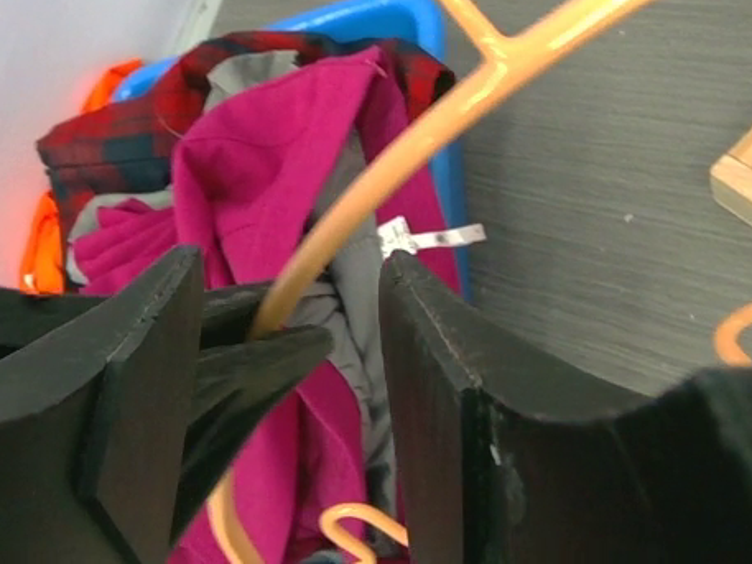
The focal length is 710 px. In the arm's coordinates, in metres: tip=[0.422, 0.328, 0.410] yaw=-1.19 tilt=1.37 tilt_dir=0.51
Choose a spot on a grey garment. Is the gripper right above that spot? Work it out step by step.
Grey garment: at (157, 198)
Spot straight below the gripper: (615, 441)
Offset right in the picture ~ -0.262 m
Offset up in the picture ~ 0.172 m
Picture right, in the arm's axes = (cos(yaw), sin(yaw)) = (cos(-1.19), sin(-1.19)) = (0.372, -0.928)
Picture up, in the arm's axes = (-sin(yaw), cos(yaw)) = (0.928, 0.372)
Move = offset right * picture right + offset up * picture up = -0.262 * (0.372, -0.928) + 0.172 * (0.928, 0.372) = (0.062, 0.307) m
Target = tip + move = (0.422, 0.328) + (0.062, 0.307) = (0.484, 0.635) m
Distance to move = sqrt(0.062**2 + 0.307**2) = 0.313 m
Lined up (within 0.02 m)? 0.313 >= 0.02, so no
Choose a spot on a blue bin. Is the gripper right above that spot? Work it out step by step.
Blue bin: at (394, 12)
Spot straight below the gripper: (615, 441)
Offset right in the picture ~ -0.074 m
Offset up in the picture ~ 0.280 m
Picture right, in the arm's axes = (cos(yaw), sin(yaw)) = (cos(-1.19), sin(-1.19)) = (0.372, -0.928)
Picture up, in the arm's axes = (-sin(yaw), cos(yaw)) = (0.928, 0.372)
Move = offset right * picture right + offset up * picture up = -0.074 * (0.372, -0.928) + 0.280 * (0.928, 0.372) = (0.232, 0.173) m
Target = tip + move = (0.422, 0.328) + (0.232, 0.173) = (0.654, 0.501) m
Distance to move = sqrt(0.232**2 + 0.173**2) = 0.289 m
Lined up (within 0.02 m)? 0.289 >= 0.02, so no
